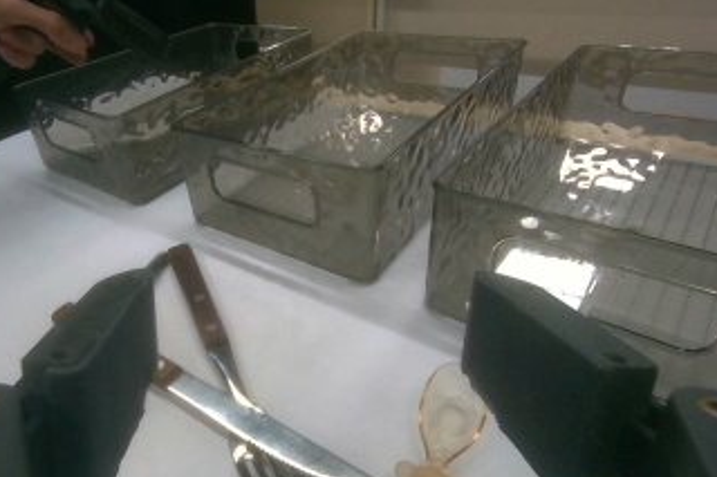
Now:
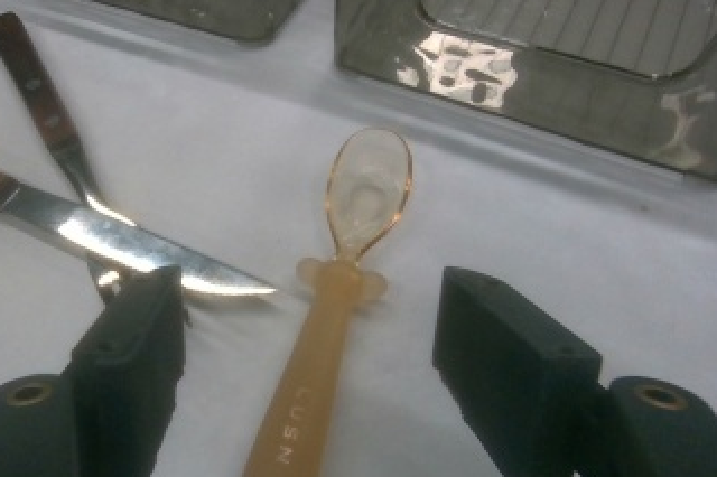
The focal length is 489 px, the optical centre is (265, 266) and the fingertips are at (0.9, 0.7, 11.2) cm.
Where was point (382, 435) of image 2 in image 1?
out of view
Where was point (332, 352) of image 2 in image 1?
out of view
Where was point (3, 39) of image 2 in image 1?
[178, 262]
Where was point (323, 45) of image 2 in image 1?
[416, 288]
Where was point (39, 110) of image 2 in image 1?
[201, 318]
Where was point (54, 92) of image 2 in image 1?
[213, 305]
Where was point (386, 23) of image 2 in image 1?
[463, 277]
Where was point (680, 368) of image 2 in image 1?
out of view
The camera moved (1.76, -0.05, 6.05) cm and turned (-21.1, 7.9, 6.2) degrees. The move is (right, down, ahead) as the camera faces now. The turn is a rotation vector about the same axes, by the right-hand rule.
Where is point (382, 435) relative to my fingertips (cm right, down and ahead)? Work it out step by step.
In image 1: out of view, so can't triangulate
Depth: about 13.3 cm
Right of the camera = (x - centre x) * depth / focal length = (382 - 265) * 13.3 / 489 = 3.2 cm
Down from the camera = (y - centre y) * depth / focal length = (435 - 266) * 13.3 / 489 = 4.6 cm
Offset = (right, down, depth) - fingertips = (3.2, 4.6, 13.3) - (0.9, 0.7, 11.2) = (2.3, 3.9, 2.1) cm
Would closing now pinch that exact spot? no
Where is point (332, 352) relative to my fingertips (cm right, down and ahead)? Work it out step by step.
In image 1: out of view, so can't triangulate
Depth: about 13.9 cm
Right of the camera = (x - centre x) * depth / focal length = (332 - 265) * 13.9 / 489 = 1.9 cm
Down from the camera = (y - centre y) * depth / focal length = (352 - 266) * 13.9 / 489 = 2.4 cm
Offset = (right, down, depth) - fingertips = (1.9, 2.4, 13.9) - (0.9, 0.7, 11.2) = (1.0, 1.7, 2.7) cm
Would closing now pinch that exact spot? no
